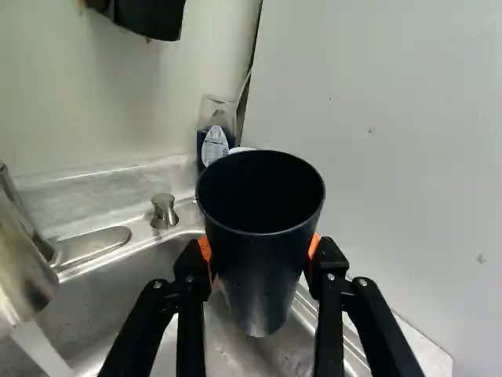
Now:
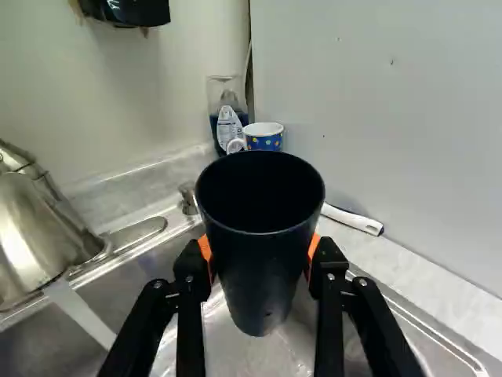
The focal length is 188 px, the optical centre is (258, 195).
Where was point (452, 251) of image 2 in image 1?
[397, 295]
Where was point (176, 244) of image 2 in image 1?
[137, 260]
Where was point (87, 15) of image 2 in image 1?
[90, 6]
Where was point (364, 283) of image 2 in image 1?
on the gripper
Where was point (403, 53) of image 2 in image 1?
[380, 126]
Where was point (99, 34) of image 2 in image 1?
[97, 26]
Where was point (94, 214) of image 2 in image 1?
[45, 216]
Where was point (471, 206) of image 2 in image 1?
[415, 260]
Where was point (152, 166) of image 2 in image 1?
[125, 170]
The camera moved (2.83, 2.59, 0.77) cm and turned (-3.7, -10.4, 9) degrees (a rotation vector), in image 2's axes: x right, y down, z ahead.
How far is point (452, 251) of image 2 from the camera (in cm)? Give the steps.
Same point in image 1: (397, 295)
Lens distortion: too large to triangulate
Estimated depth ≈ 26.3 cm
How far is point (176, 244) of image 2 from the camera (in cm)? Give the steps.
Same point in image 1: (137, 260)
Lens distortion: small
Corrected for the turn = (137, 260) rotated by (3.7, 10.4, -9) degrees = (192, 255)
Shift in x = 192 − 176 = 16 px
Pixels from centre = 192 − 258 = -66 px
Depth = (focal length × move right − pixels from centre × move ahead) / shift = (188 × 2.83 − (-66) × 0.77) / 16 = (532.04 − (-50.82)) / 16 = 582.86 / 16 = 36.4 cm
